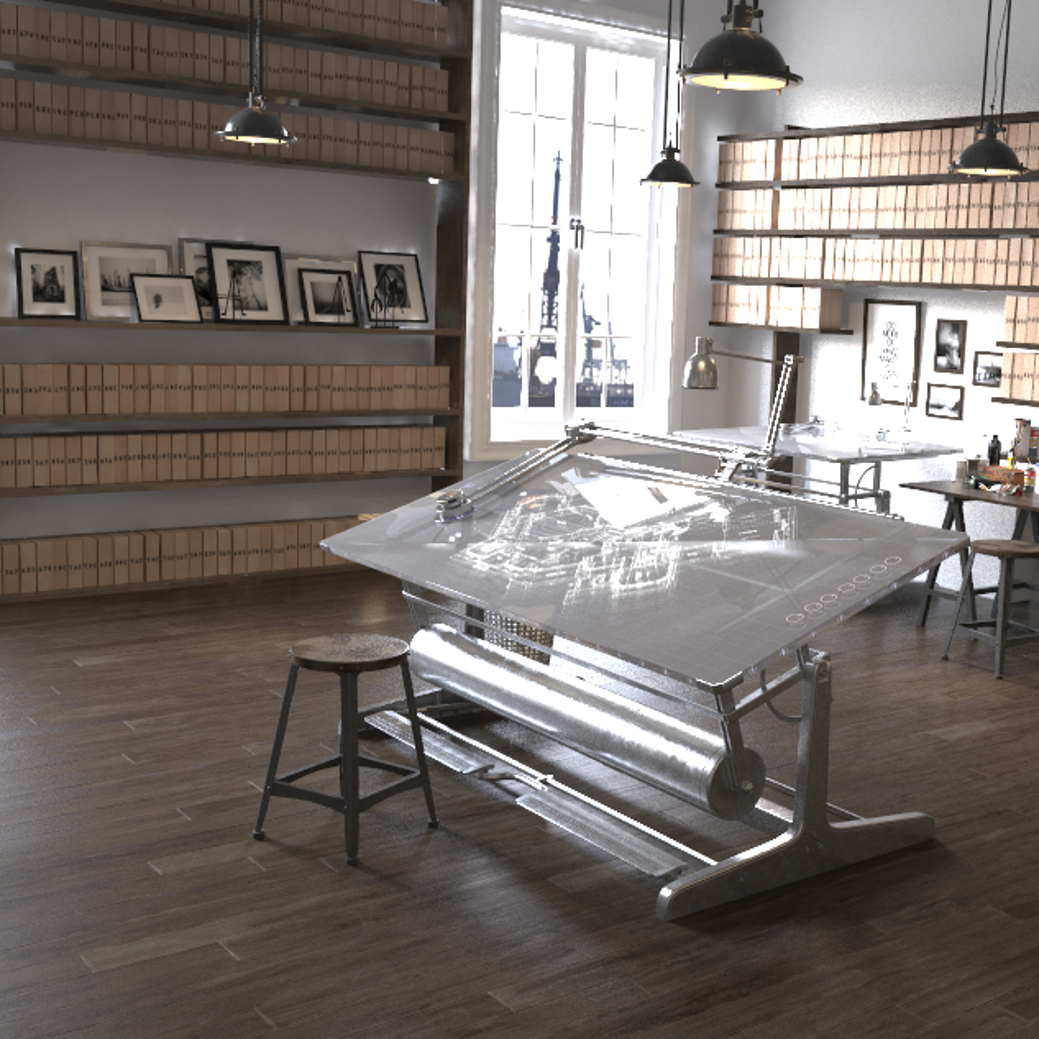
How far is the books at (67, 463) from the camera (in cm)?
669.0
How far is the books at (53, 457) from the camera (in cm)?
664.7
